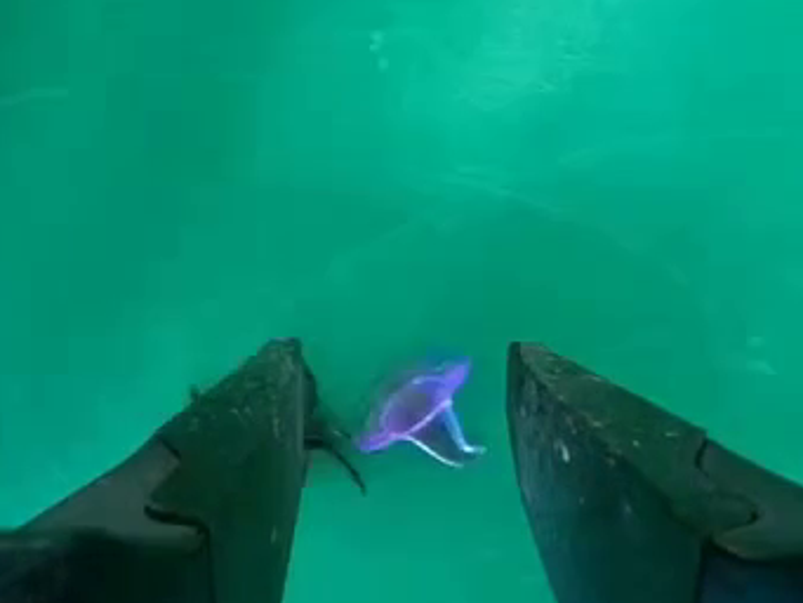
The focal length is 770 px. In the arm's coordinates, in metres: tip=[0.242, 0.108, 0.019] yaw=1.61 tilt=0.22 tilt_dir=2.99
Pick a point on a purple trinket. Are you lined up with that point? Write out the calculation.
Purple trinket: pixel (417, 408)
Going straight down, the gripper lands at: (390, 329)
Error right in the picture ≈ 0.005 m
Error up in the picture ≈ -0.014 m
Picture right, in the arm's axes = (cos(yaw), sin(yaw)) = (cos(1.61), sin(1.61)) = (-0.039, 0.999)
Picture up, in the arm's axes = (-sin(yaw), cos(yaw)) = (-0.999, -0.039)
Move = error right × picture right + error up × picture up = 0.005 × (-0.039, 0.999) + (-0.014) × (-0.999, -0.039) = (0.014, 0.006) m
Goal = tip + move = (0.242, 0.108) + (0.014, 0.006) = (0.256, 0.114) m
Distance to move = √(0.014² + 0.006²) = 0.015 m
Lined up (within 0.02 m)? 0.015 < 0.02, so yes
